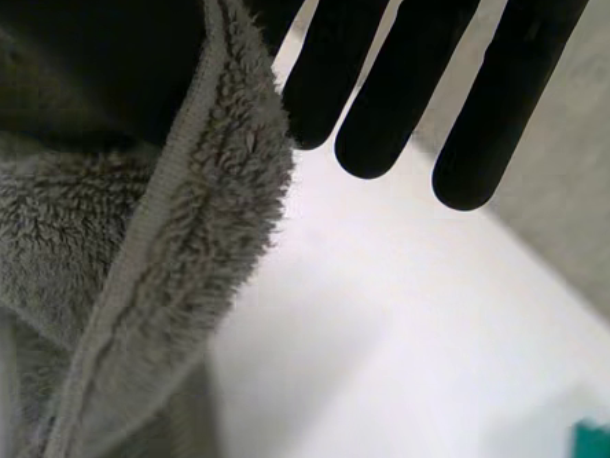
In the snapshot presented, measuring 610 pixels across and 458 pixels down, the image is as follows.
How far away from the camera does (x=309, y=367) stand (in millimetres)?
293

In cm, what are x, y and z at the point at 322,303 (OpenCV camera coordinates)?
(1.0, 4.5, 33.7)

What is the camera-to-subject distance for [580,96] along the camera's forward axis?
584mm

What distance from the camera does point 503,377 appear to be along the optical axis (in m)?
0.398

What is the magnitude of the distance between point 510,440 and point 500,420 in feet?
0.045

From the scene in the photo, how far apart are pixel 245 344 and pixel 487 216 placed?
446mm

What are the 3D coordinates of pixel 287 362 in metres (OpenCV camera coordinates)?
(-0.009, 0.069, 0.286)

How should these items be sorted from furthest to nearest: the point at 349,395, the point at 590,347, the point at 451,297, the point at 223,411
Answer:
the point at 590,347
the point at 451,297
the point at 349,395
the point at 223,411

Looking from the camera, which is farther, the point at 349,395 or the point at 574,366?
the point at 574,366

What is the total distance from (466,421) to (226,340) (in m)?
0.164

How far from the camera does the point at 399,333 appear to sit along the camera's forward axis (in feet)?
1.185

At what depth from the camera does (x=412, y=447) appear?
29.5cm

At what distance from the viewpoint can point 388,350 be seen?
0.342 meters

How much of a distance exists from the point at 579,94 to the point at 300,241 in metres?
0.401

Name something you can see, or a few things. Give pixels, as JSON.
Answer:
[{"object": "towel", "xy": [2, 224]}]

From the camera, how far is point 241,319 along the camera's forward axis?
11.35 inches

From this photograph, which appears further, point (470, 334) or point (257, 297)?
point (470, 334)

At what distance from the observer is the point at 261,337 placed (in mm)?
288
